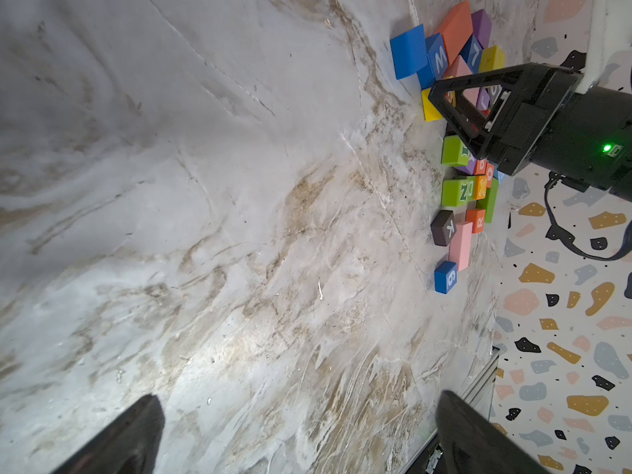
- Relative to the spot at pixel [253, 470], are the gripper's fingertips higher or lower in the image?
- higher
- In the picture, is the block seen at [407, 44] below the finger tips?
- no
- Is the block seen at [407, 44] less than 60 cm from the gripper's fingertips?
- yes
